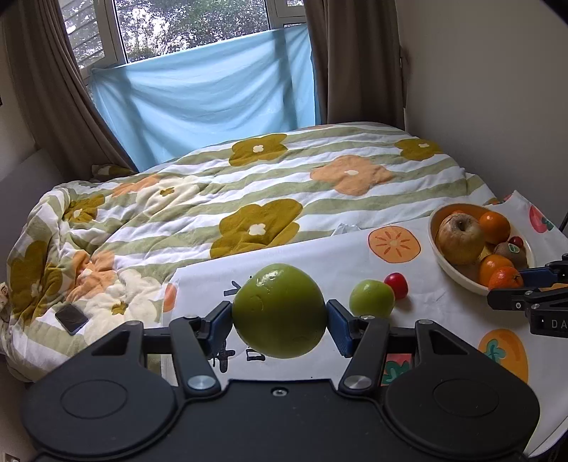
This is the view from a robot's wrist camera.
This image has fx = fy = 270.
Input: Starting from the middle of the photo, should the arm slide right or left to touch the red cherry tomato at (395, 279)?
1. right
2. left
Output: 1. right
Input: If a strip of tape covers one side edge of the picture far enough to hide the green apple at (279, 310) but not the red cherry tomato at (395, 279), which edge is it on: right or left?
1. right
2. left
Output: 2. left
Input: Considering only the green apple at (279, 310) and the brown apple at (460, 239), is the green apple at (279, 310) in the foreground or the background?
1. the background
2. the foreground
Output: 2. the foreground
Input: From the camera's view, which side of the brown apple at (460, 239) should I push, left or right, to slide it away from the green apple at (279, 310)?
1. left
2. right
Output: 1. left
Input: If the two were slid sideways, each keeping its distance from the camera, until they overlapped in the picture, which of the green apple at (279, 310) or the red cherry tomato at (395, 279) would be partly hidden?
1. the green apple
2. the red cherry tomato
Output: 2. the red cherry tomato
